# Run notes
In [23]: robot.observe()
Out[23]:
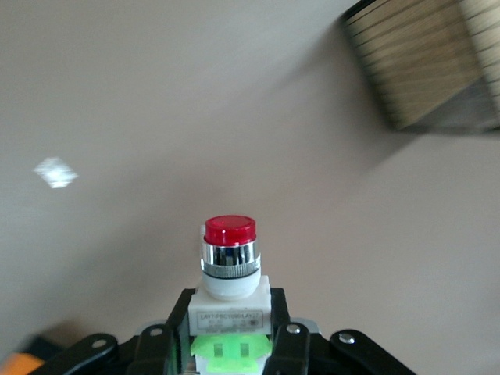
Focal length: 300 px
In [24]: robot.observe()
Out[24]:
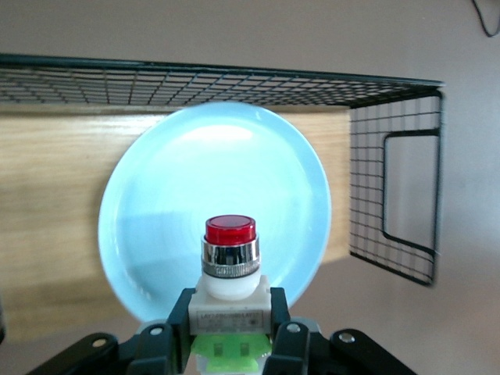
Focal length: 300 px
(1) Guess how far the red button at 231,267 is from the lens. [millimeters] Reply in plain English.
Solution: Around 135 mm.
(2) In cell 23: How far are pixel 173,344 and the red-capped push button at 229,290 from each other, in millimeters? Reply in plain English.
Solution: Approximately 32 mm.
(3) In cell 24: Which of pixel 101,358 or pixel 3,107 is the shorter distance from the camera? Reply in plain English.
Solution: Pixel 101,358.
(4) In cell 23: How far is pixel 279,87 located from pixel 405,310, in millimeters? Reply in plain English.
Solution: 389 mm
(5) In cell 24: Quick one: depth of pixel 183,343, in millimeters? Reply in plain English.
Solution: The camera is 131 mm from pixel 183,343.
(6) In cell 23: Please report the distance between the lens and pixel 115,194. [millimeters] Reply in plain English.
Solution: Somewhere near 355 mm.
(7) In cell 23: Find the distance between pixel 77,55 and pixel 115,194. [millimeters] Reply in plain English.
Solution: Roughly 154 mm in a straight line.
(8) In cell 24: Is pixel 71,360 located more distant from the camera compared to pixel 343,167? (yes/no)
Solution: No.
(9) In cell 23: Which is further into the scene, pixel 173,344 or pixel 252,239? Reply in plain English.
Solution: The more distant is pixel 252,239.
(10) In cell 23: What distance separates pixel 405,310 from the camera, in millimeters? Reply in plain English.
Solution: 471 mm or so.
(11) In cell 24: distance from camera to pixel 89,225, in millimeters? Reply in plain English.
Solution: I'd say 215 mm.
